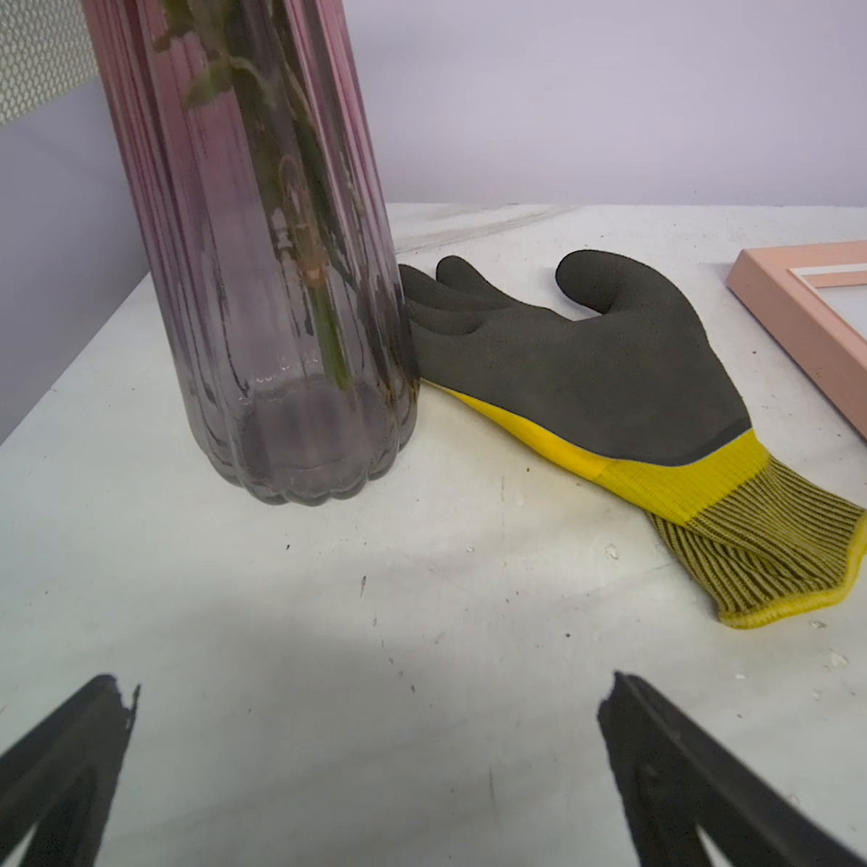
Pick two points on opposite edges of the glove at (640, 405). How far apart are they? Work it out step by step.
Actual size ≈ 23.1 cm
Edge pixels: (457, 257), (854, 579)
Size in pixels = √((854 − 457)² + (579 − 257)²) = 511 px
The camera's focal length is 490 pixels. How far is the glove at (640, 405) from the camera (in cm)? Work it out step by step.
Distance = focal length × actual size ÷ size in pixels = 490 × 23.1 ÷ 511 = 22.2 cm
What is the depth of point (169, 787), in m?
0.148
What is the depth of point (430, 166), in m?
0.409
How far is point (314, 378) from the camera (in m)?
0.189
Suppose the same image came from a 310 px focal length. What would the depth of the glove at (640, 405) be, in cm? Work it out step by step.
Distance = focal length × actual size ÷ size in pixels = 310 × 23.1 ÷ 511 = 14.0 cm
